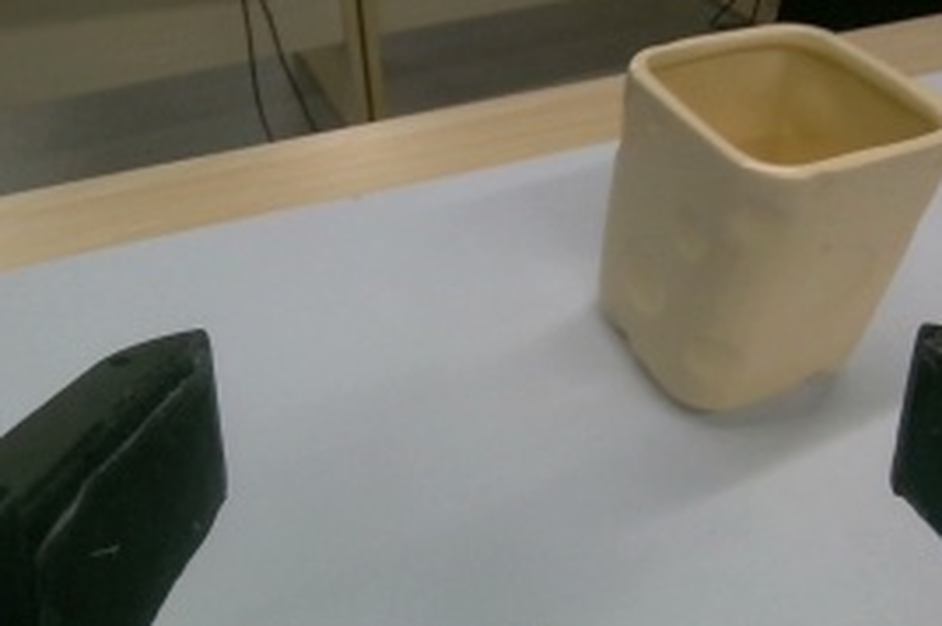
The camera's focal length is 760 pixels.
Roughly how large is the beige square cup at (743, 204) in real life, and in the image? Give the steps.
True span: about 13.3 cm
Opposite edges: (657, 378), (829, 34)
Apparent span = sqrt((829 - 657)^2 + (378 - 34)^2) = 385 px
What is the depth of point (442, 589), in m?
0.23
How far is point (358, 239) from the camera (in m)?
0.35
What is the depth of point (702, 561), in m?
0.24
